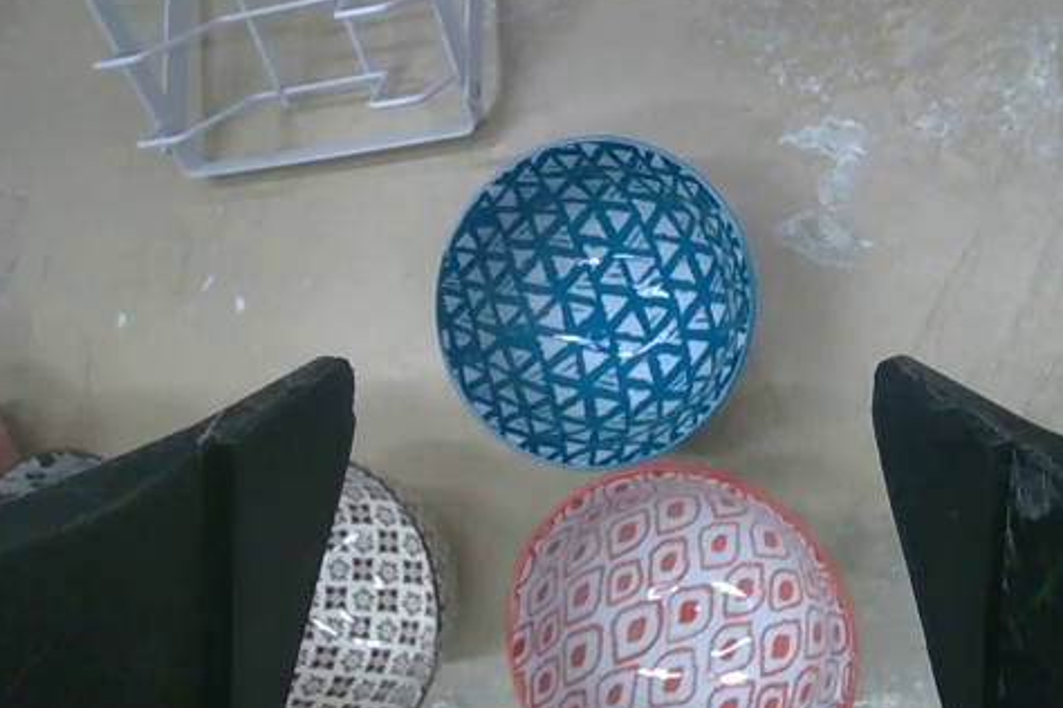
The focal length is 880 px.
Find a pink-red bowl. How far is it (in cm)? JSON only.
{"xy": [680, 615], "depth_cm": 33.4}
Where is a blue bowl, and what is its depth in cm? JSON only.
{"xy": [595, 305], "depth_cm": 35.5}
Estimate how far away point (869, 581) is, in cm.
32.6
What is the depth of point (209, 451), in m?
0.102
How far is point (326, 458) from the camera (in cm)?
13.6
